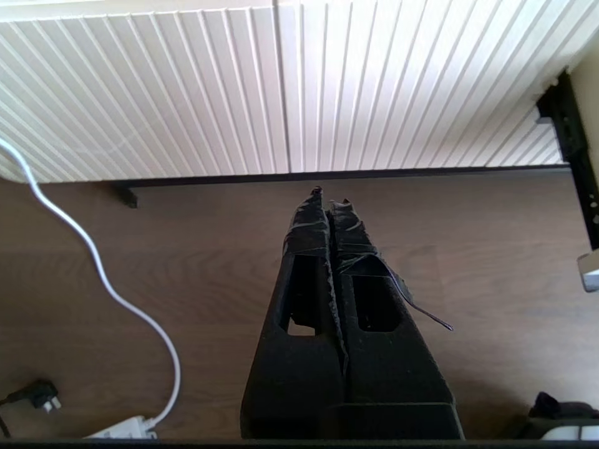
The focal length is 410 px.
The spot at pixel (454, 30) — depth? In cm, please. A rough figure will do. about 40 cm
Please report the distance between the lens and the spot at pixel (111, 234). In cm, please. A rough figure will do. about 72 cm
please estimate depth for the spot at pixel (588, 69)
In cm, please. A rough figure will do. about 44 cm
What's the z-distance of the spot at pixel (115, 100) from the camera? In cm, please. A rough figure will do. about 47 cm
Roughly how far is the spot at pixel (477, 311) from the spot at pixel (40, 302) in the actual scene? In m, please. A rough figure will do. about 0.74 m
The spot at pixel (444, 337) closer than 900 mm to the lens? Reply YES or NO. YES
